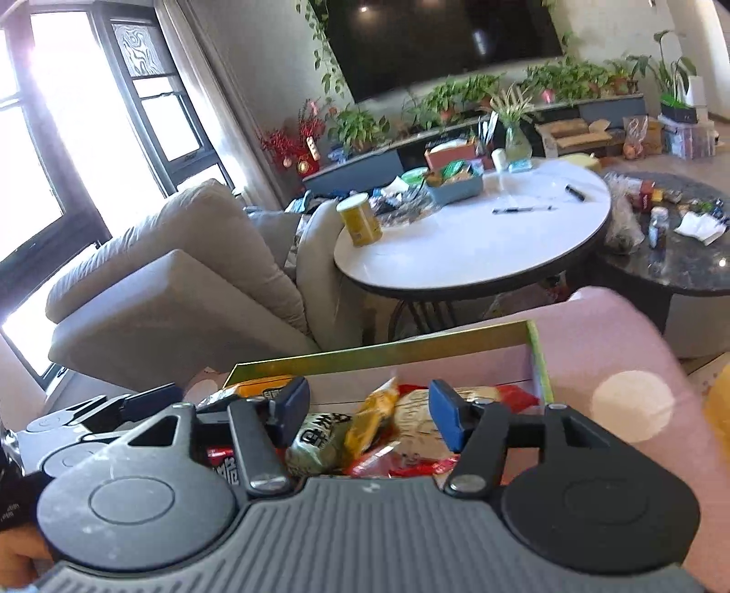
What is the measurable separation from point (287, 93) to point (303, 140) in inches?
15.44

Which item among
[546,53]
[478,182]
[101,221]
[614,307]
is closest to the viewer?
[614,307]

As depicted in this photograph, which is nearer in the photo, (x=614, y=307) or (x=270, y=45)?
(x=614, y=307)

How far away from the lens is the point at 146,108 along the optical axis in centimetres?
136.7

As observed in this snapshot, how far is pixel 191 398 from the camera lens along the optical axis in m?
0.406

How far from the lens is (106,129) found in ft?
3.690

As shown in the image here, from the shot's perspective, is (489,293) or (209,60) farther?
(209,60)

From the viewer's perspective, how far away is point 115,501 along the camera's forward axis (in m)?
0.040

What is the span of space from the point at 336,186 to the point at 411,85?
86.0cm

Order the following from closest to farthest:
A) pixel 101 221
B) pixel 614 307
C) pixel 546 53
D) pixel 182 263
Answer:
pixel 614 307 < pixel 182 263 < pixel 101 221 < pixel 546 53

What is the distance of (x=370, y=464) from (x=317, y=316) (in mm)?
566

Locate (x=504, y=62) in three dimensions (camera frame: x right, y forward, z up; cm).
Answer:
(90.5, 169.2, 159.6)

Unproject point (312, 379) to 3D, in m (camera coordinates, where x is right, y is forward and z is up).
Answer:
(-0.050, 0.297, -0.069)

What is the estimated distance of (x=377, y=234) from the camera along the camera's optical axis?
838 mm

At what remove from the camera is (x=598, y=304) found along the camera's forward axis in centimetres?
27.0

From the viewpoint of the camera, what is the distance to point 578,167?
76.7 centimetres

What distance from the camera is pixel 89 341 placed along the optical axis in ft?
1.529

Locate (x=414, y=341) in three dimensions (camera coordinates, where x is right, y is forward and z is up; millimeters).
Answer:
(35, 251, -28)

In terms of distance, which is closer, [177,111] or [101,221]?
[101,221]

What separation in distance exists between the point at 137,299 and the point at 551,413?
0.501 m

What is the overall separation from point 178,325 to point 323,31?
2.157 metres

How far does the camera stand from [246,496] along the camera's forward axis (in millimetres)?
53

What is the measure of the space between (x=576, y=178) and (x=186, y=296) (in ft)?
2.965
